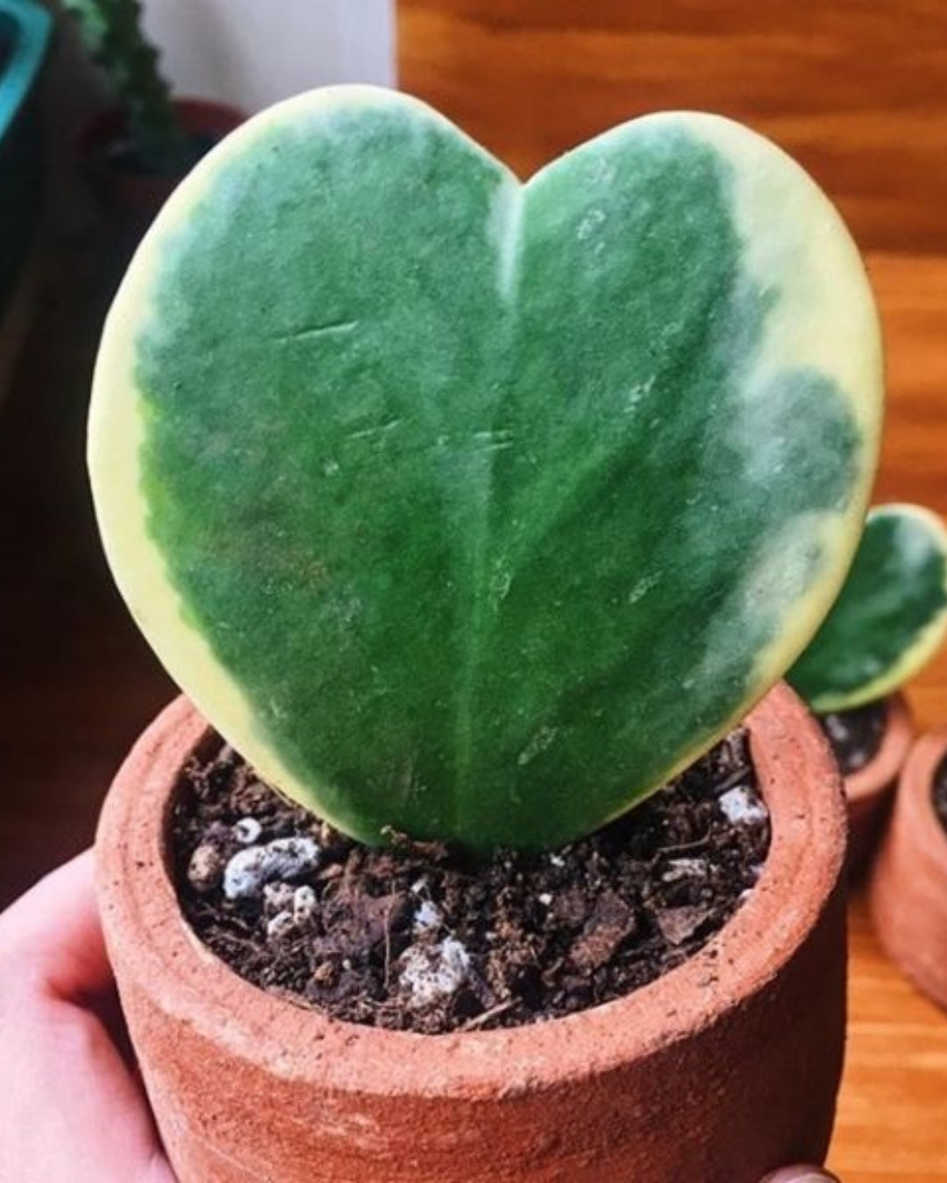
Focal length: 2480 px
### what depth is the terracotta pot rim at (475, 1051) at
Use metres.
0.219 metres

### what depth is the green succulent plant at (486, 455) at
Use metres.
0.222 metres

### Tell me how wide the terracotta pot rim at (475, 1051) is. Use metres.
0.063 metres

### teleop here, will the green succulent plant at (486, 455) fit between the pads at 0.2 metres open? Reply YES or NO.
YES

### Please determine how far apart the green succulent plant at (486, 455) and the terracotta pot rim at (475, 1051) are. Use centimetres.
5.3 centimetres

